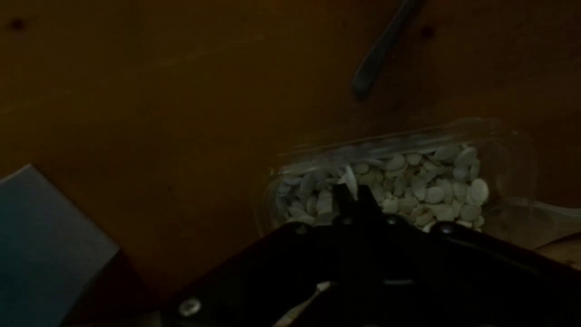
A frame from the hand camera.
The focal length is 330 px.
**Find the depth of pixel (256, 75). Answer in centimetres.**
25.7

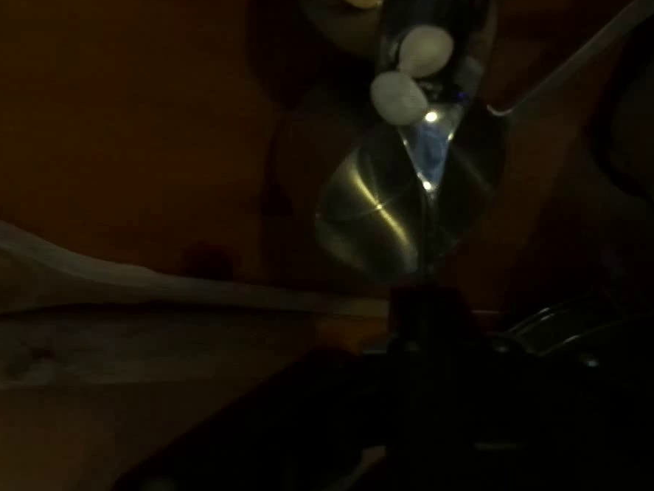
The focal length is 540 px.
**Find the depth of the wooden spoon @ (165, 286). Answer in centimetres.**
27.5

